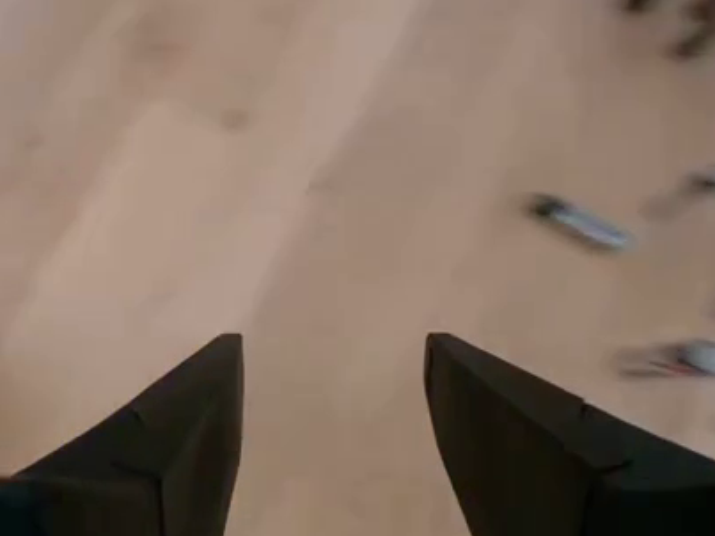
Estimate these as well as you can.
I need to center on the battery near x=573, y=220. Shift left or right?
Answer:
Pretty sure it's right.
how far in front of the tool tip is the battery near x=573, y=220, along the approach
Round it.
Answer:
I'd say 0.16 m.
